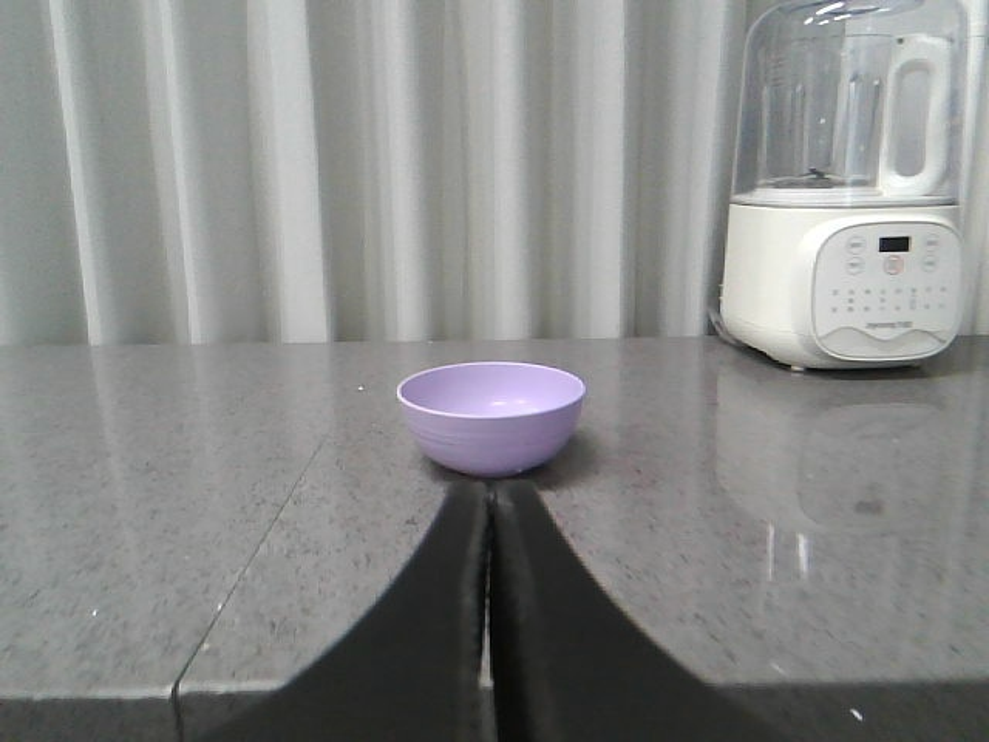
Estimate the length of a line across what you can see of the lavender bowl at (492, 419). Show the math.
Physical size ~ 11.4 cm
Opposite edges: (405, 419), (577, 419)
Size in the image = 577 - 405 = 172 px
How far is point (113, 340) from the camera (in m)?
0.954
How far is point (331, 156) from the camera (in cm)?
90.9
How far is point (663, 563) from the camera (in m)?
0.415
